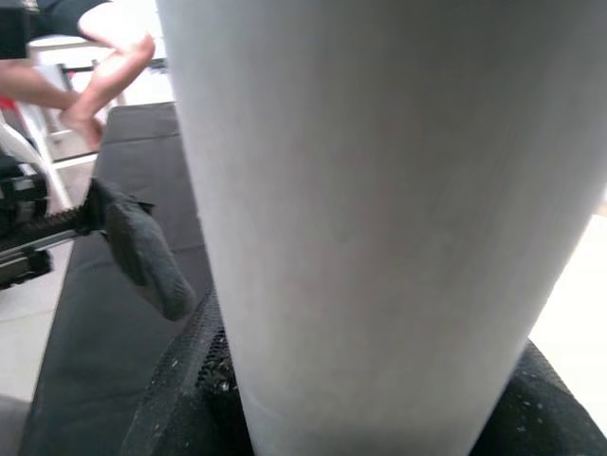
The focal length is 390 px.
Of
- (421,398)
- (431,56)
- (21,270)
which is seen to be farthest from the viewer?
(21,270)

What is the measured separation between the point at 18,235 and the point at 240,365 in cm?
15.2

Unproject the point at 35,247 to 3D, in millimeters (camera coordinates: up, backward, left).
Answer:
(-10, -166, 116)

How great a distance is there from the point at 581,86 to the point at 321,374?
4.9 cm

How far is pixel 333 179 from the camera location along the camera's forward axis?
0.149 feet

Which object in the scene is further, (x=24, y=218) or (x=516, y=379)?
(x=24, y=218)

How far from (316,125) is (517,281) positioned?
1.33 inches

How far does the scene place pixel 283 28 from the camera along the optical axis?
3.9 cm

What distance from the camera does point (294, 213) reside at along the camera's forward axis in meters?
0.048

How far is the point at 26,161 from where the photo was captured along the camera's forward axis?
0.567 ft

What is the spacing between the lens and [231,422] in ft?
0.208

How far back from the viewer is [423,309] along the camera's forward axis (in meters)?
0.052

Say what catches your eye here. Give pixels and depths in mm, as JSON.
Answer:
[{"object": "leg", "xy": [380, 191], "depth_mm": 45}]

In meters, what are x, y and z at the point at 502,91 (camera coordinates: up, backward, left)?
(0.013, -0.039, -0.020)

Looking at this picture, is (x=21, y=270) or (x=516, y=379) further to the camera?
(x=21, y=270)

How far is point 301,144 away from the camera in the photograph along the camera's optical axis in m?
0.044

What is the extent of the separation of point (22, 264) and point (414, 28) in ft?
0.603

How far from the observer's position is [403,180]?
1.74 inches
